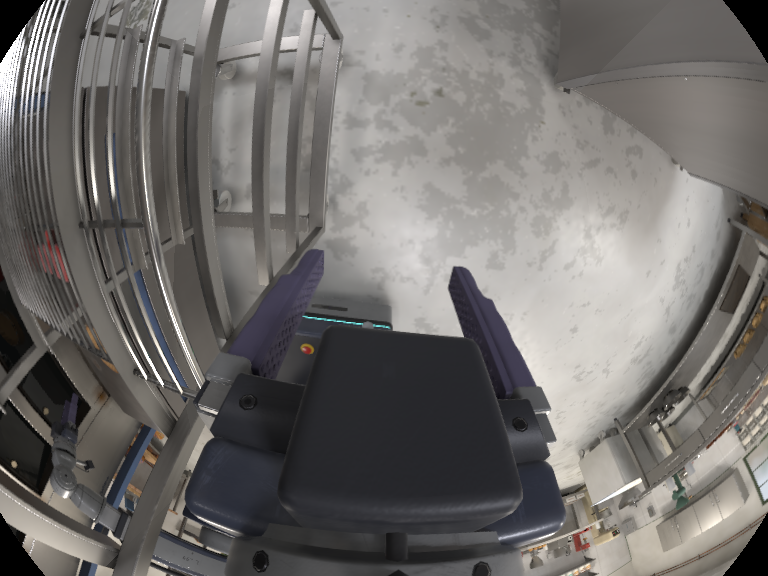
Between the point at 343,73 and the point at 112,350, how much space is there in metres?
0.928

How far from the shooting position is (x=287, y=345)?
0.106 meters

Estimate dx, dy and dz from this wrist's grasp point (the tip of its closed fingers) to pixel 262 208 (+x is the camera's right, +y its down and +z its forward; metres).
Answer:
(-0.218, -0.130, 0.261)

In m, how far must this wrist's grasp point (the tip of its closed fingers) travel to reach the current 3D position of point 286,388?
0.117

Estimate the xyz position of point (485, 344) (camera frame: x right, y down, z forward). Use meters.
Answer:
(0.042, 0.023, 0.103)

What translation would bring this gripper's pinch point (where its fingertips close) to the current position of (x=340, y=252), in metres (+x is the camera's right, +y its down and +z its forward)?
(-0.167, -0.122, 0.828)

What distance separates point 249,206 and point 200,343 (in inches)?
28.28

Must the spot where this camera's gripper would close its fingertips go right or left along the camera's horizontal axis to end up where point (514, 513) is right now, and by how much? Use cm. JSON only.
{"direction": "right", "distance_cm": 2.3}

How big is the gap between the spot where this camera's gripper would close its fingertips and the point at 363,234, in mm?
815

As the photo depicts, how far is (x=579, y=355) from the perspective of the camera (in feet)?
4.132

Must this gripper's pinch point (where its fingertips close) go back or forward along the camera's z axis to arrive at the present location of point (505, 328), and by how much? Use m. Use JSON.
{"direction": "back", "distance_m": 0.058}

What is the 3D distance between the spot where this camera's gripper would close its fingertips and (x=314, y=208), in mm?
673

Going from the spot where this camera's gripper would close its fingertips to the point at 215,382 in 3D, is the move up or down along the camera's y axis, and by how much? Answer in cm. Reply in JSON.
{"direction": "down", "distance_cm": 4.0}

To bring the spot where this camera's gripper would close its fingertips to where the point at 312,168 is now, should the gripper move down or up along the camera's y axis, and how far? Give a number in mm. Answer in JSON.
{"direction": "up", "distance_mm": 334}

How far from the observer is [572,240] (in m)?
0.927

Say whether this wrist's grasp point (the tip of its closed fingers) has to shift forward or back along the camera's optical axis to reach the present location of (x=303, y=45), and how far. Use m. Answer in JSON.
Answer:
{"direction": "forward", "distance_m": 0.231}

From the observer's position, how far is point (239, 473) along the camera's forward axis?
3.8 cm

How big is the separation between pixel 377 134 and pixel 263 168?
21.21 inches

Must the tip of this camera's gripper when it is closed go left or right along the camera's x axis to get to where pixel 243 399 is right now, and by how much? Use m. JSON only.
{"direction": "left", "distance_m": 0.036}

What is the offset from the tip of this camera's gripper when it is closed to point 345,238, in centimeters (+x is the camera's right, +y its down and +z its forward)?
(-14.4, -17.0, 80.0)
